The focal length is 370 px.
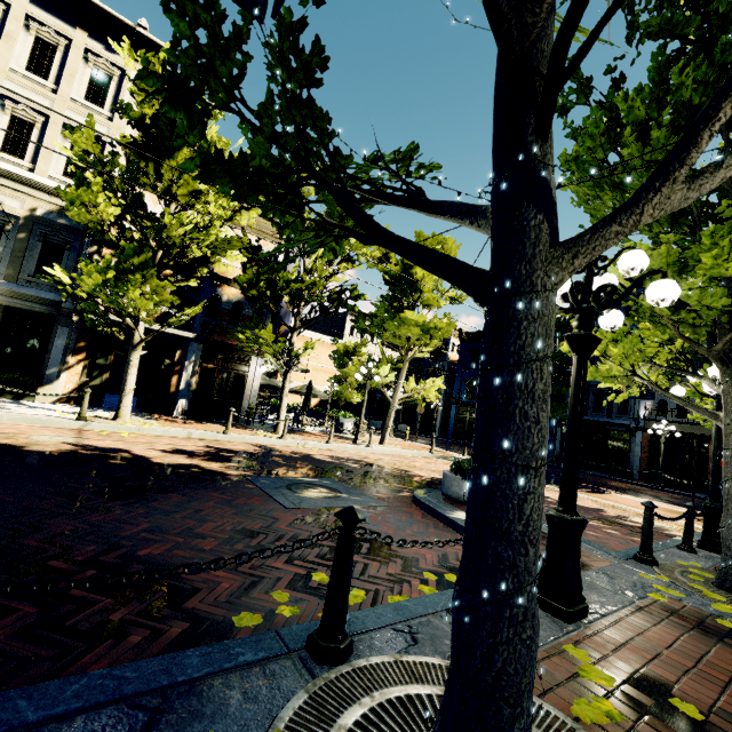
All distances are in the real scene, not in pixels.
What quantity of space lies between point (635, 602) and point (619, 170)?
5678mm

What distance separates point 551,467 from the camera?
23.8 m

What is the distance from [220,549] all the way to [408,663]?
2345mm

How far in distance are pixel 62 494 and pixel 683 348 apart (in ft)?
31.7

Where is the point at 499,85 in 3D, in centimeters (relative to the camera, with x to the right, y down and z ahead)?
(67, -142, 185)

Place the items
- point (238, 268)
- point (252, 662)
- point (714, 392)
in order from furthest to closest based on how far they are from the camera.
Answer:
point (238, 268) > point (714, 392) > point (252, 662)

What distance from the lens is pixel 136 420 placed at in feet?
38.4

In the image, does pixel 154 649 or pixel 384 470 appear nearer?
pixel 154 649

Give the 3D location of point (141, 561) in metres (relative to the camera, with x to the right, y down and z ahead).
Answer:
(-2.04, 1.77, 3.32)

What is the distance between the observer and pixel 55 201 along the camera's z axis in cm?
1264

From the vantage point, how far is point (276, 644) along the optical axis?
226 centimetres

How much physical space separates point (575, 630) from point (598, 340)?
2.59 meters

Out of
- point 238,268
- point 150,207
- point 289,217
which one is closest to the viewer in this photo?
point 289,217

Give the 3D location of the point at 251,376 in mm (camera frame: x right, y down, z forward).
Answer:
(-5383, 509, 17141)

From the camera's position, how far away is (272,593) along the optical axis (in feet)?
10.2

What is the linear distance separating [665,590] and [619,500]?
1031 cm

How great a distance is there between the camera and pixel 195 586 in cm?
305

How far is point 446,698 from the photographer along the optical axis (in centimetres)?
154

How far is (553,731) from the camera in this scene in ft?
6.38

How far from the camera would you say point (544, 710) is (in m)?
2.08

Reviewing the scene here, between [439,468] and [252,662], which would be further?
[439,468]

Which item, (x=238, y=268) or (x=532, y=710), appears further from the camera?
(x=238, y=268)

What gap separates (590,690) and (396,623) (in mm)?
1302
